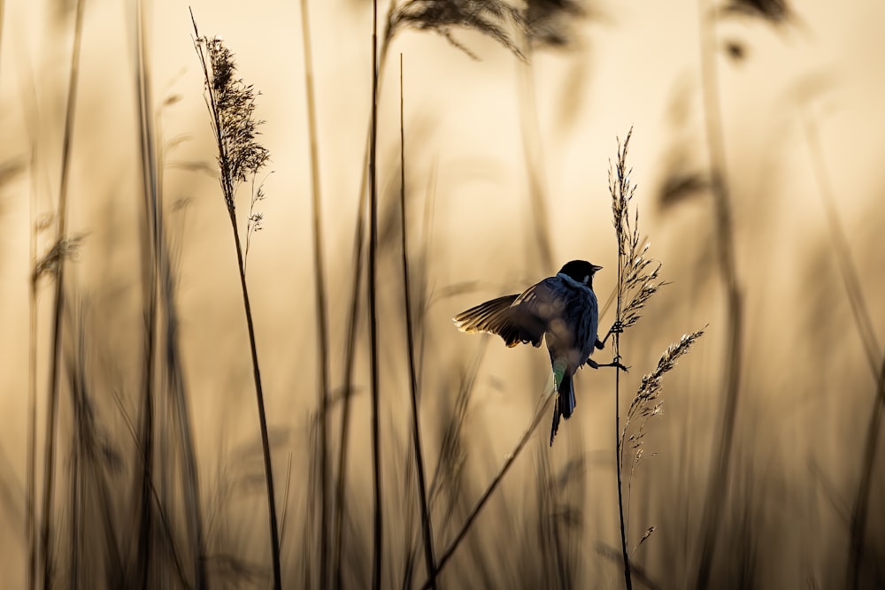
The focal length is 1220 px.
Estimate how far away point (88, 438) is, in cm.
127.9
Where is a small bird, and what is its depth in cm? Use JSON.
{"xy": [550, 322], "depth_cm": 97.4}
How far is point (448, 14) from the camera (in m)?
1.127
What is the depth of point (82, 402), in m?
1.283
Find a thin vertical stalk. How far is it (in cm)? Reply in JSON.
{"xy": [230, 193], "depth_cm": 95.3}
